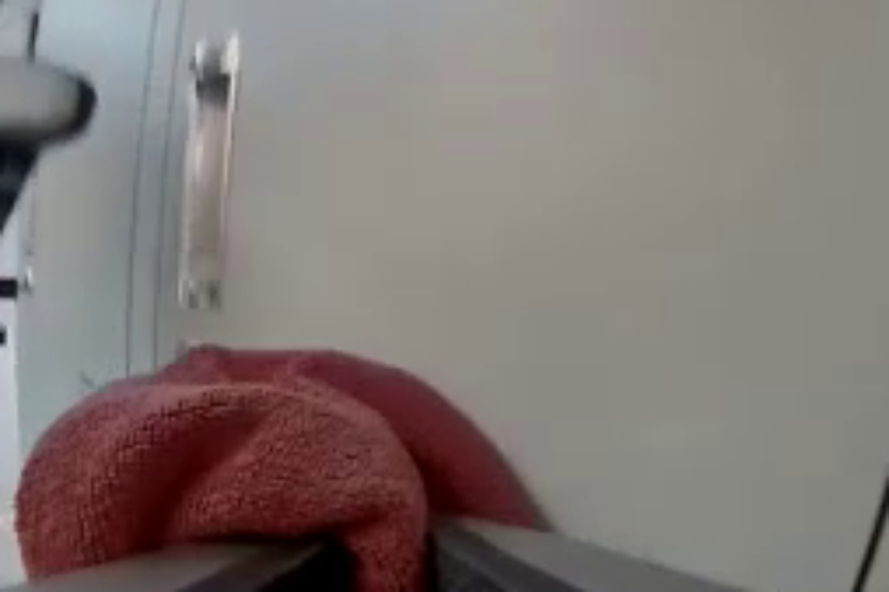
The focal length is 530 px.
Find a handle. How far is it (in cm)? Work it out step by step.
Position in the image: (201, 260)
Opposite edges: (198, 306), (216, 44)
Size in pixels = sqrt((216 - 198)^2 + (306 - 44)^2) = 263 px
Actual size: about 11.1 cm
Depth = focal length * actual size / size in pixels = 530 * 11.1 / 263 = 22.4 cm
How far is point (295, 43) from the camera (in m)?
0.175
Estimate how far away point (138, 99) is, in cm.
26.0
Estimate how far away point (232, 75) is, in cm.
20.0
